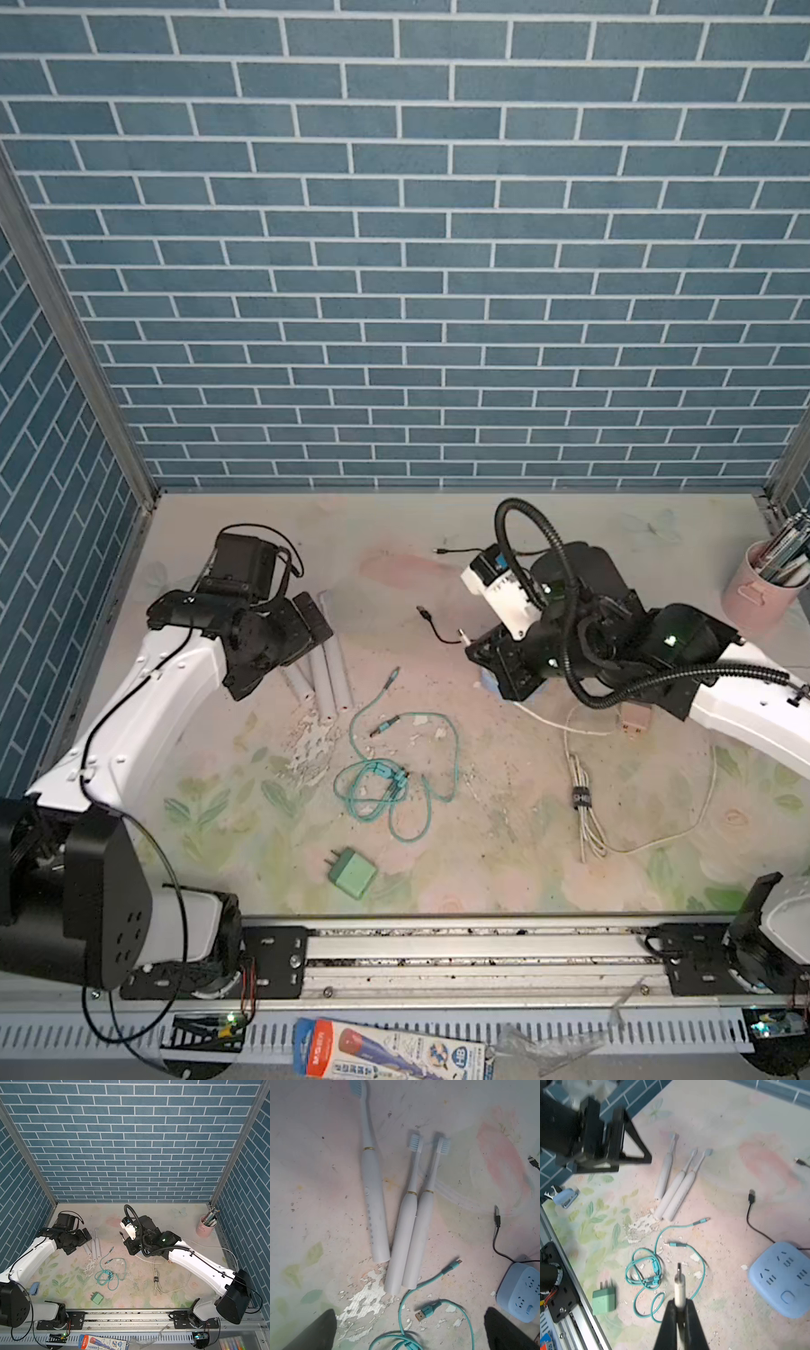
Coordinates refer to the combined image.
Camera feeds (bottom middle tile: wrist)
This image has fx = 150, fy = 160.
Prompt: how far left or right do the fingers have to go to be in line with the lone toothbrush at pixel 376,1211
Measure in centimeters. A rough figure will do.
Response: My estimate is 4 centimeters left.

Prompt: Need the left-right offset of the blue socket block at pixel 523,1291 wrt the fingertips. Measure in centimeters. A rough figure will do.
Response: 22 centimeters right.

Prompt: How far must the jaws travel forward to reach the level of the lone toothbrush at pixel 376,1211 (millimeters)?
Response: 118 millimeters.

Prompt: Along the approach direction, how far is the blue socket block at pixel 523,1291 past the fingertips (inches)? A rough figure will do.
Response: The blue socket block at pixel 523,1291 is 6 inches ahead.

